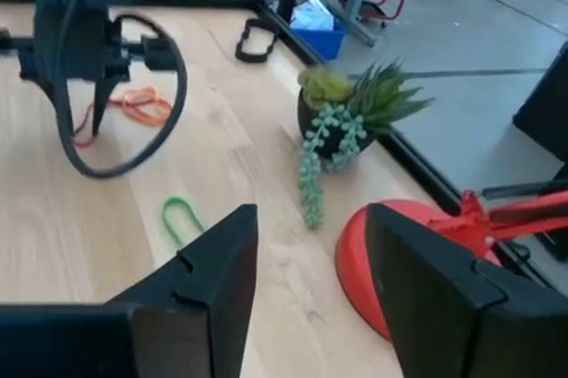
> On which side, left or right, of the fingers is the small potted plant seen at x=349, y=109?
Right
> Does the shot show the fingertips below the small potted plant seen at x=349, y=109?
Yes
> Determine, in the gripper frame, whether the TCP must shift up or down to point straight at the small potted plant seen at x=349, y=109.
Down
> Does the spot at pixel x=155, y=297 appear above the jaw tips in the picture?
No
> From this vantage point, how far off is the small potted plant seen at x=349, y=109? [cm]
~42.0 centimetres
